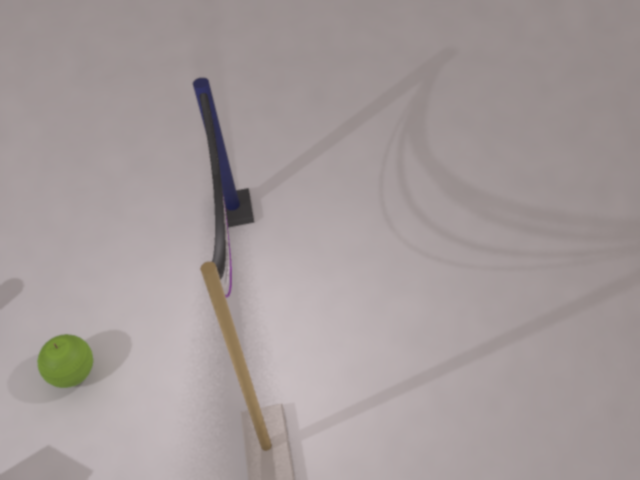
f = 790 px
Please tell me the depth of the point at column 273, row 203 as seen from the camera.

Around 129.1 cm.

Please compute the straight-line distance between the point at column 281, row 403 and the point at column 70, row 228.

Around 49.8 cm, point to point.

What's the distance from my viewpoint to the point at column 70, row 228?

129.6 cm.

camera to the point at column 234, row 385 distance pls

The depth is 108.3 cm.

Estimate the distance between the camera and the point at column 475, row 475.

The depth is 97.3 cm.

Give the depth of the point at column 290, row 429 relative to the camera.

Around 103.4 cm.

What is the distance between the camera and the point at column 48, row 362?

It's about 105.8 cm away.

